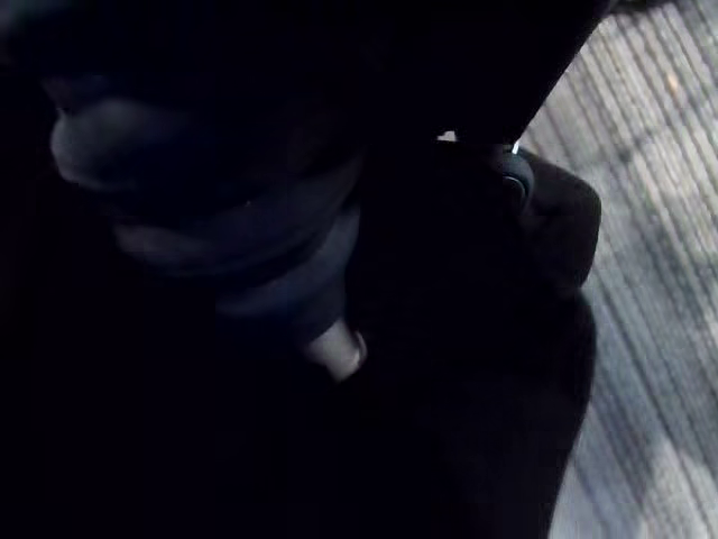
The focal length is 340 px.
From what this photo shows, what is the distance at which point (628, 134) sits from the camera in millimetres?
249

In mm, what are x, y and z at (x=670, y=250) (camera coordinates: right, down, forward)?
(238, -22, 250)

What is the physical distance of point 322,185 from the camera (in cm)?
5.4

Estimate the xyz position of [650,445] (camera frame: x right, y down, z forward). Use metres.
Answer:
(0.250, 0.136, 0.279)

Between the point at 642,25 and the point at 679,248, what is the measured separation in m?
0.161

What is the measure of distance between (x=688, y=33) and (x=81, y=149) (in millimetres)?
357

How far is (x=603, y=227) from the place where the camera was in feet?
0.871

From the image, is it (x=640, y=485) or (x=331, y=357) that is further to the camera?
(x=640, y=485)

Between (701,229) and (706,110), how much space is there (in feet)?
0.268

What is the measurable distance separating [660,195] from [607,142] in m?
0.054

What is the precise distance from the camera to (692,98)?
9.02 inches

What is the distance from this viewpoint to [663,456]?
27.6 cm

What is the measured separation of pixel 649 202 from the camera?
251 millimetres

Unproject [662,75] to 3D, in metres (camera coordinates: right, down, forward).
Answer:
(0.220, -0.144, 0.234)

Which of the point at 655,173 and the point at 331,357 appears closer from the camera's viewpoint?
the point at 331,357

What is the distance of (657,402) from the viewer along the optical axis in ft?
0.889

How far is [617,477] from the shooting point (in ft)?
0.958

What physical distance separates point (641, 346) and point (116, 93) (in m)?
0.354

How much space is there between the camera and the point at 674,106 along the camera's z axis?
0.234 meters

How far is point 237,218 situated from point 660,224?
12.55 inches

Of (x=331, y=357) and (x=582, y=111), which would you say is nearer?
(x=331, y=357)
